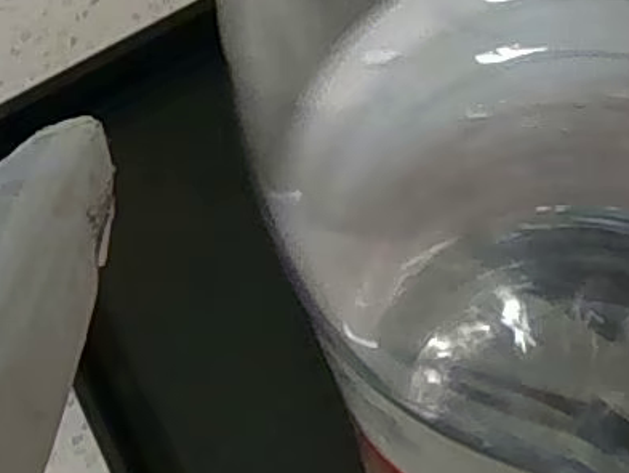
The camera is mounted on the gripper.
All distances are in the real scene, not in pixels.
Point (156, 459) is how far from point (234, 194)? Approx. 2.8 inches
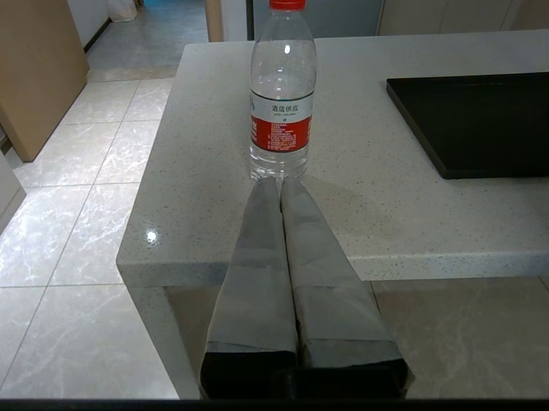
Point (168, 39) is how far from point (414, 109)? Approx. 137.8 inches
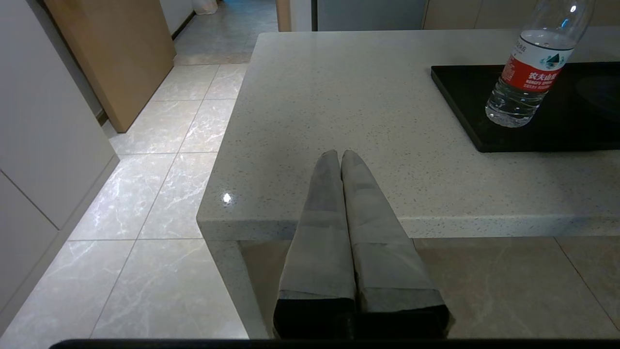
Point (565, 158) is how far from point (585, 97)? Approx. 6.2 inches
